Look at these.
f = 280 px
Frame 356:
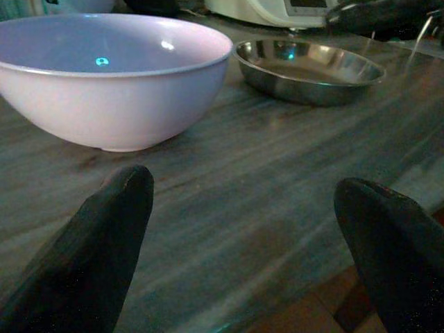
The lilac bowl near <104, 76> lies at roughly 127 millimetres from the camera.
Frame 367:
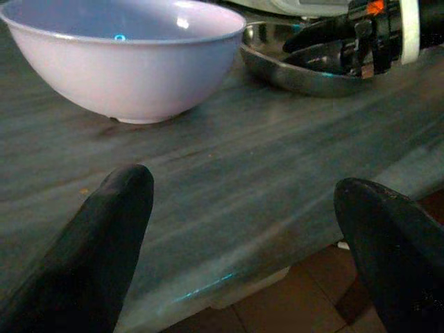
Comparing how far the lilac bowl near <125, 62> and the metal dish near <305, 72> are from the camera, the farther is the metal dish.
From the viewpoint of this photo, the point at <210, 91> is 197 millimetres away.
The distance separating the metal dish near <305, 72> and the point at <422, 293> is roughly 226 millimetres.
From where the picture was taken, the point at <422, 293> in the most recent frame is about 61 millimetres away.
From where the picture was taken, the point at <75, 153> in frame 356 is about 187 millimetres away.
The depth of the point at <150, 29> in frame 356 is 231 millimetres.
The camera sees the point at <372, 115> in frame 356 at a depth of 285 millimetres.
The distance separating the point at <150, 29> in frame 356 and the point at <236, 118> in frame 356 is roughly 103 millimetres.
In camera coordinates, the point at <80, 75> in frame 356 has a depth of 124 millimetres.
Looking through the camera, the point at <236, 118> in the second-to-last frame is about 250 millimetres away.
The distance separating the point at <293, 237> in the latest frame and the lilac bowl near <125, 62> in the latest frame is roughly 129 millimetres.
